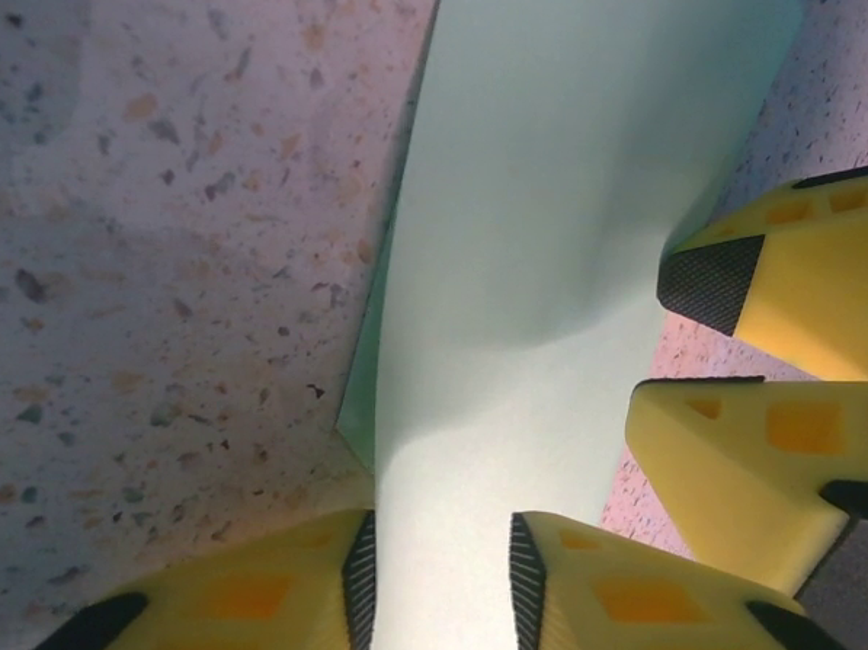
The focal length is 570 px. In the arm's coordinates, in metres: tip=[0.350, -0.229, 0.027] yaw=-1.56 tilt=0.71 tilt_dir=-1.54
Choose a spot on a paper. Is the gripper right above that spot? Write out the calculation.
Paper: pixel (588, 106)
Going straight down, the gripper lands at: (388, 484)
Offset right in the picture ~ 0.047 m
Offset up in the picture ~ 0.061 m
Picture right, in the arm's axes = (cos(yaw), sin(yaw)) = (cos(-1.56), sin(-1.56)) = (0.011, -1.000)
Picture up, in the arm's axes = (-sin(yaw), cos(yaw)) = (1.000, 0.011)
Move = offset right * picture right + offset up * picture up = 0.047 * (0.011, -1.000) + 0.061 * (1.000, 0.011) = (0.062, -0.046) m
Goal = tip + move = (0.350, -0.229) + (0.062, -0.046) = (0.412, -0.275) m
Length of the move = sqrt(0.062**2 + (-0.046)**2) = 0.077 m
Lined up (within 0.02 m)? 0.077 >= 0.02, so no
